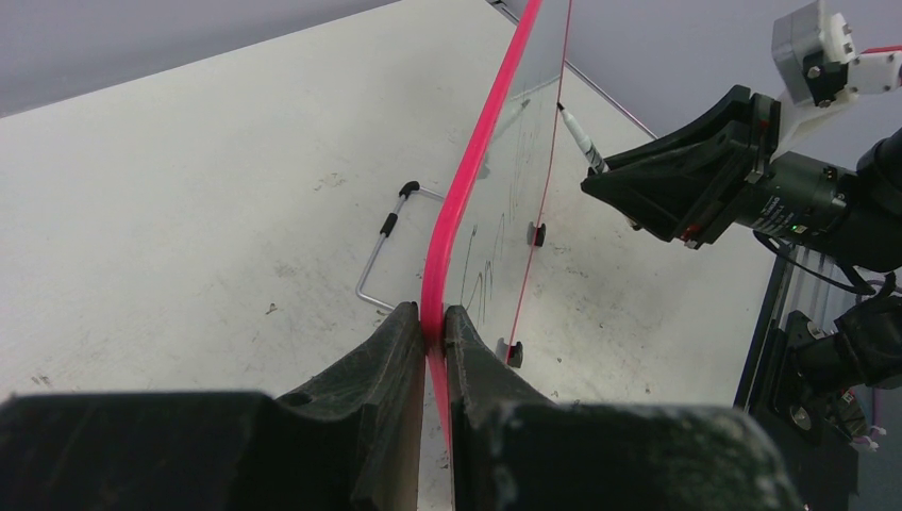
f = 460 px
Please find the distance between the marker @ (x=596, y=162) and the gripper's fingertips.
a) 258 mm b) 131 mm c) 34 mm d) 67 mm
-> a
